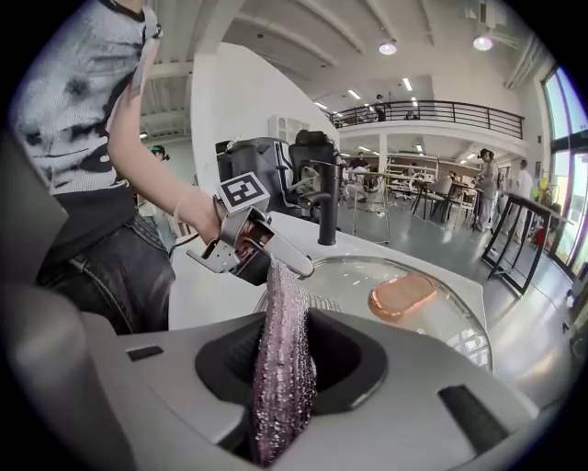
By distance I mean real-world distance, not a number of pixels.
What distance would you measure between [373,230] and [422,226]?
2.901 ft

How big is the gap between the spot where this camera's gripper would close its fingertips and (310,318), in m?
0.030

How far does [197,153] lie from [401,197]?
5097 mm

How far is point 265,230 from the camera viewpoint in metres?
0.184

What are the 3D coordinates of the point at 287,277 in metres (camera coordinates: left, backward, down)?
(0.007, -0.100, 0.029)

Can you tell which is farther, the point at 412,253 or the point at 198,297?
the point at 412,253

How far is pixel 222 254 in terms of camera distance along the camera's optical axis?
0.554 feet

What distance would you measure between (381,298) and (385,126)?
620.5 cm

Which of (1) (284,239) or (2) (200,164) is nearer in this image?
(1) (284,239)

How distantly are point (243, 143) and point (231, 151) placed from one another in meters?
0.237

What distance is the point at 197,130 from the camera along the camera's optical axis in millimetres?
1070

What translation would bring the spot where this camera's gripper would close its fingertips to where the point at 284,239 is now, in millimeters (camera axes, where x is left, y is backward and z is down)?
(9, -76, -51)

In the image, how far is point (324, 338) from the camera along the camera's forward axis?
0.069 m

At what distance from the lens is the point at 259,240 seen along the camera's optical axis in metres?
0.180

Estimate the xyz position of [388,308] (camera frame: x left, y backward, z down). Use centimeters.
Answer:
(-7.0, -8.7, 5.4)

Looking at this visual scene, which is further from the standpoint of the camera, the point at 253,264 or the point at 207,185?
the point at 207,185

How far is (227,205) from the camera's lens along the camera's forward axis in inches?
6.62

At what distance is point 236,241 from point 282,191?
139.3 centimetres

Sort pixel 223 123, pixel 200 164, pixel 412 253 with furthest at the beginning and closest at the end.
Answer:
pixel 223 123 > pixel 200 164 > pixel 412 253

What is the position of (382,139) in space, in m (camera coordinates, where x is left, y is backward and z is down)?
(-3.128, -3.910, -3.591)

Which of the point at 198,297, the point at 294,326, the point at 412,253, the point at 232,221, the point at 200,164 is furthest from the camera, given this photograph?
the point at 200,164

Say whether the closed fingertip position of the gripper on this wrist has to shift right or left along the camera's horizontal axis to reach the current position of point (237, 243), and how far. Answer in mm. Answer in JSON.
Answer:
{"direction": "left", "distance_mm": 71}

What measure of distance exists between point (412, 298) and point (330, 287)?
5.12 inches

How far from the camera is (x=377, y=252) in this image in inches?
10.66

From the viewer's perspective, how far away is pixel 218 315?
164 millimetres

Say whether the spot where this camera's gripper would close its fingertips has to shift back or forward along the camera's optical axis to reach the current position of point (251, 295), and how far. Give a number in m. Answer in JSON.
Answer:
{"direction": "forward", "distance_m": 0.092}

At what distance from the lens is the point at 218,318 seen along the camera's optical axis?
0.524 feet
